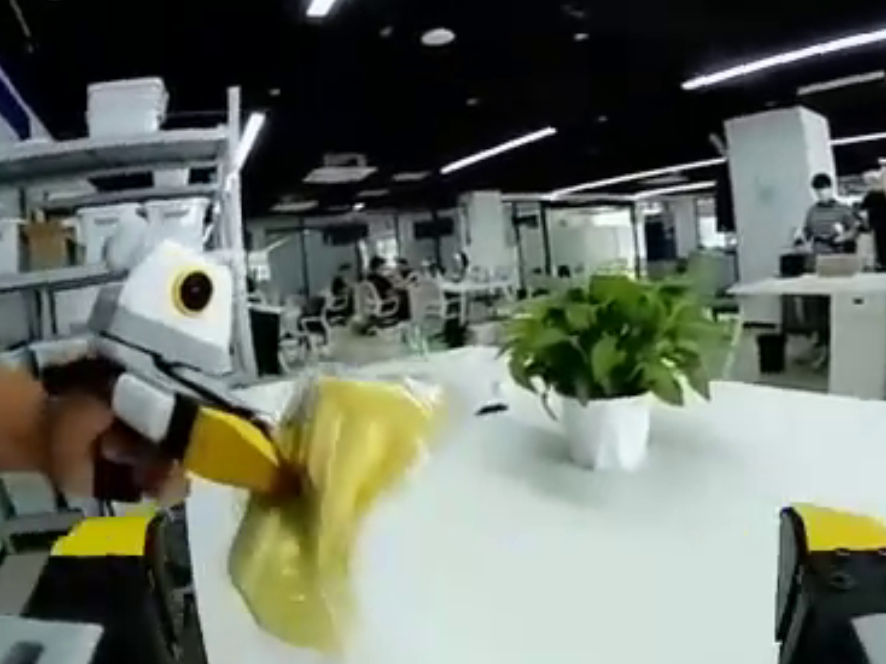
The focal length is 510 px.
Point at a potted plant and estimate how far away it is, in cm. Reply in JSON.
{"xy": [614, 341], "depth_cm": 71.0}
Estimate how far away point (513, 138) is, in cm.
530.6
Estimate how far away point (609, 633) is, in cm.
39.7
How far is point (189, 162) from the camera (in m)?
2.247
